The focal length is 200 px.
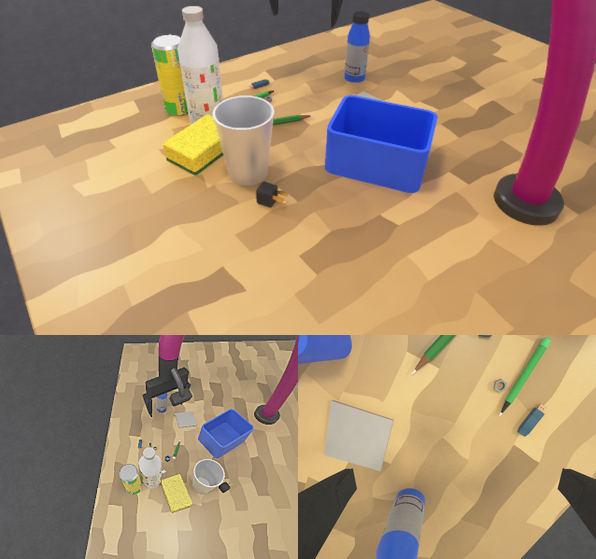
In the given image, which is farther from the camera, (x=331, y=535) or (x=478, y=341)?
(x=331, y=535)

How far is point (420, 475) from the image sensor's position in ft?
0.93

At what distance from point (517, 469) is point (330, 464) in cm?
25.4

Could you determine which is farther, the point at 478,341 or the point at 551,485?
the point at 551,485

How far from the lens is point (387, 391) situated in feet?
0.79

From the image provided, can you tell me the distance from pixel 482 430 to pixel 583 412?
12.5 cm

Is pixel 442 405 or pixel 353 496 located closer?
pixel 442 405

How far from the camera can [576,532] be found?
1.52 m

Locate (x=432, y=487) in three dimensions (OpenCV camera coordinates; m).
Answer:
(-0.021, 0.058, 0.290)

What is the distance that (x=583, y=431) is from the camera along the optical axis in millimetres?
260

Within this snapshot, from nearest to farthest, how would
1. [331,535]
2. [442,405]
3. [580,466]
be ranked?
[442,405]
[580,466]
[331,535]

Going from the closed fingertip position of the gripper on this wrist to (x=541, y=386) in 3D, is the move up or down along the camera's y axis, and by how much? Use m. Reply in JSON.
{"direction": "up", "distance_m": 0.086}

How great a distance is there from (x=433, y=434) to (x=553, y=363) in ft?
0.52

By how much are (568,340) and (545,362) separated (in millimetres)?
30

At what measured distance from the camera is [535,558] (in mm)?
1616

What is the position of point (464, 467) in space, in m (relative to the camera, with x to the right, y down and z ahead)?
(0.024, 0.028, 0.278)

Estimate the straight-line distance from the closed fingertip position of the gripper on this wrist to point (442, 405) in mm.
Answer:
158

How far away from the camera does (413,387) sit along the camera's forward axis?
238 mm

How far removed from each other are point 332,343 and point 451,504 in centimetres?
24.0

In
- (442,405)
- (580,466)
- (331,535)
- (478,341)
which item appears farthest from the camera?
(331,535)

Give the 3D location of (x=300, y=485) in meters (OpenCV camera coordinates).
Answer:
(-0.207, 0.053, 0.287)

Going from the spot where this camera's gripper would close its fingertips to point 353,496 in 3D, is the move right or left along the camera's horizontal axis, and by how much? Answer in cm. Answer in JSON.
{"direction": "left", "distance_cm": 14.1}

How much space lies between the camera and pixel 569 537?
1533mm

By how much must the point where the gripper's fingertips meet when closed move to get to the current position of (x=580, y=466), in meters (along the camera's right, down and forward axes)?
(0.177, 0.010, 0.176)

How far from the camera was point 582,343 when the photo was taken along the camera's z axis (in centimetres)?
22.2

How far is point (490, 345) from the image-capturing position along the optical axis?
0.727 ft

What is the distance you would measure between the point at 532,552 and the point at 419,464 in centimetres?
168.9
